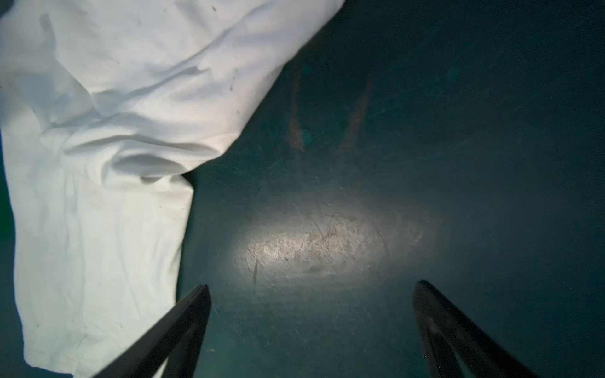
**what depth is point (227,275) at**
21.5 centimeters

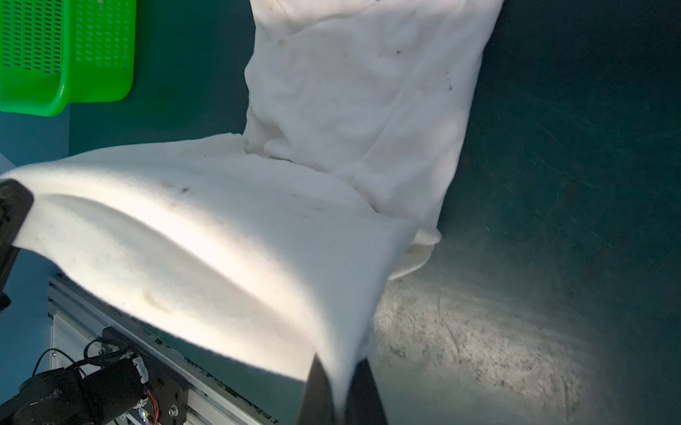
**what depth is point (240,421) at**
38.8 centimeters

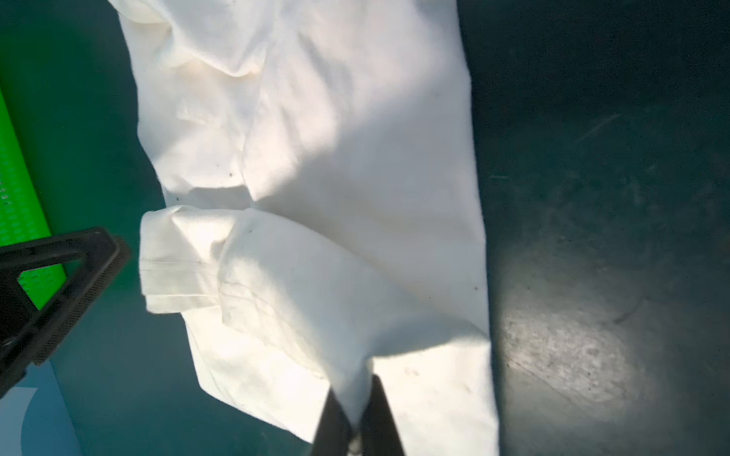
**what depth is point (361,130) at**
14.1 centimeters

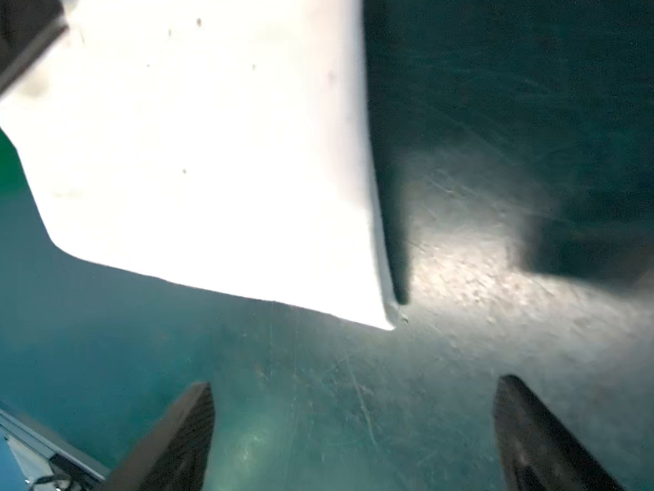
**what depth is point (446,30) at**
9.6 centimeters

